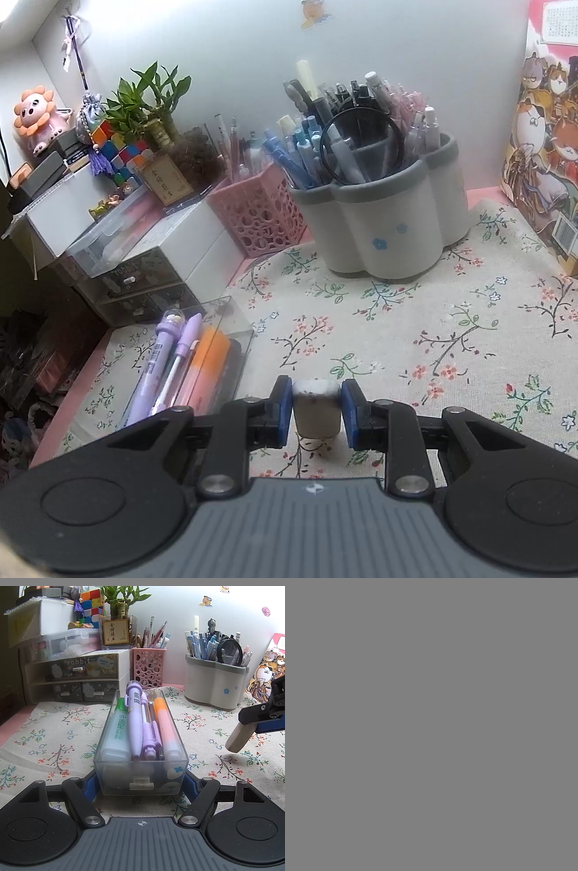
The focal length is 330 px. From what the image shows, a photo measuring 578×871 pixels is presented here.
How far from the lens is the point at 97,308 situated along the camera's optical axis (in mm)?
449

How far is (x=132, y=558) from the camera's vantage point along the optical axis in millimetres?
34

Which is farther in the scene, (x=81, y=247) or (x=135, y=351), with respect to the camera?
(x=135, y=351)

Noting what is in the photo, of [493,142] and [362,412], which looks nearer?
[362,412]

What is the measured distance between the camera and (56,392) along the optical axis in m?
0.535

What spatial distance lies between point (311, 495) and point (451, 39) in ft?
1.197

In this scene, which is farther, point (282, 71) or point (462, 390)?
point (282, 71)

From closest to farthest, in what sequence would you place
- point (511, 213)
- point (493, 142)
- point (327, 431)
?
point (327, 431) < point (511, 213) < point (493, 142)

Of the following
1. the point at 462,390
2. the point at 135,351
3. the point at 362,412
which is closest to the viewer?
the point at 362,412

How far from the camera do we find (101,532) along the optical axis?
0.038 metres

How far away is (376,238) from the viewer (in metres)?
0.242

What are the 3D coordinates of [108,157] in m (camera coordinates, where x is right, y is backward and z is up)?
(-0.239, -0.364, 0.174)

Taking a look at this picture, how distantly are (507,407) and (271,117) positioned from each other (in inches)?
14.03

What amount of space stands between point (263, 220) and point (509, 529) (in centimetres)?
36.5

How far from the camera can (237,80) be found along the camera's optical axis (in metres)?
0.321

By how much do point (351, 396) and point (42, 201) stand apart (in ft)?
1.277

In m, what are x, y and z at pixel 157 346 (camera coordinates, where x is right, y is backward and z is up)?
(-0.102, -0.239, -0.043)

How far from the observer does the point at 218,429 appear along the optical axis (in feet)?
0.252

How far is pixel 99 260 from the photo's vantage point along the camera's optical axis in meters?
0.331

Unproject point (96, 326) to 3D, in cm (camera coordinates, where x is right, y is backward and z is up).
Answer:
(-42.3, -63.2, -7.4)

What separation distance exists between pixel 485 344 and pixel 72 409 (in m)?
0.469

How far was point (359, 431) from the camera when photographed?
0.088 meters

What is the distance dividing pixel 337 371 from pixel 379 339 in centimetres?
3.8
